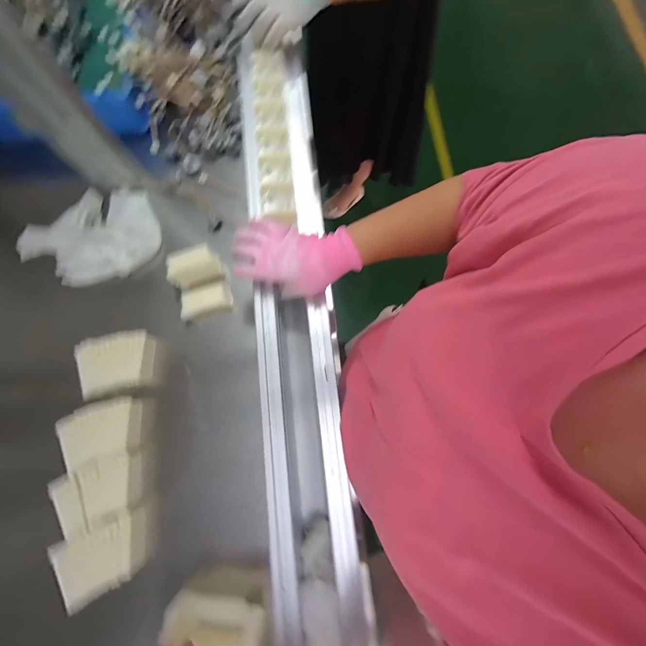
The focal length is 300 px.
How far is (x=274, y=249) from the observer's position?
39.3 centimetres

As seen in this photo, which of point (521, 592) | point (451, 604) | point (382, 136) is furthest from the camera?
point (382, 136)

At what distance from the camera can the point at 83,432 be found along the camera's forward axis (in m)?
0.474

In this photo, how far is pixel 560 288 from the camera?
183mm

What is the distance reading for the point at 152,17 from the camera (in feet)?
2.214

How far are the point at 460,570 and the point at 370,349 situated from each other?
0.691 ft

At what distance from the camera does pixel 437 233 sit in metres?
0.369

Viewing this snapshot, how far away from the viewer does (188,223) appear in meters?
0.728

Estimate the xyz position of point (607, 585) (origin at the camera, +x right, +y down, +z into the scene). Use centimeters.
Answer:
(13.3, 12.2, 14.2)

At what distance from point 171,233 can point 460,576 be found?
2.511 ft

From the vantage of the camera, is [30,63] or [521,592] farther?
[30,63]

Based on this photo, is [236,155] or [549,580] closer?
[549,580]

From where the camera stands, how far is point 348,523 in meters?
0.371

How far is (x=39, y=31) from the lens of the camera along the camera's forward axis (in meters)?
0.624

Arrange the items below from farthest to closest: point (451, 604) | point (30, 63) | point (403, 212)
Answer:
1. point (30, 63)
2. point (403, 212)
3. point (451, 604)

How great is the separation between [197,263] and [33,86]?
1.027 feet

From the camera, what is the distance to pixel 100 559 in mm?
436

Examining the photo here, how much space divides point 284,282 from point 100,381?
1.189 feet

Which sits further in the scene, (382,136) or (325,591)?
(382,136)

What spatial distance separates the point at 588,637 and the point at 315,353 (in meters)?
0.323

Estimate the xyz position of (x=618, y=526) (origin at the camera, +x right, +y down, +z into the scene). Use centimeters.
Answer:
(14.1, 9.7, 14.5)

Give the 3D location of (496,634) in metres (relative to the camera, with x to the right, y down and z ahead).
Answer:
(0.098, 0.175, 0.172)

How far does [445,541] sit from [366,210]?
1.528m
